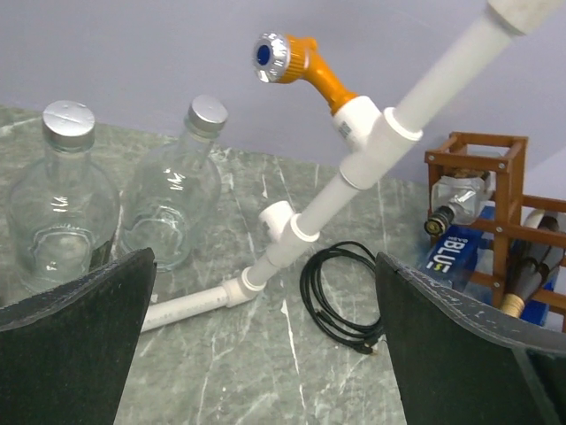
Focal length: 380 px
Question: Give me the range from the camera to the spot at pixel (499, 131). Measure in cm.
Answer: 76.1 centimeters

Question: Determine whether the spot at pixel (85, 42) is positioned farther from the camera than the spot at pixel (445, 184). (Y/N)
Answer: N

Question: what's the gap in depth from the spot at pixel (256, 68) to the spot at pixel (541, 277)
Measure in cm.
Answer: 27.8 centimeters

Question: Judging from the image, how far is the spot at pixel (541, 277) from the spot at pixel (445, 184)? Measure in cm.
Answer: 20.3 centimeters

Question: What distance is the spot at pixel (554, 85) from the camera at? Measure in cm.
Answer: 67.5 centimeters

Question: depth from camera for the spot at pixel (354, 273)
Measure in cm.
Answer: 62.7 centimeters

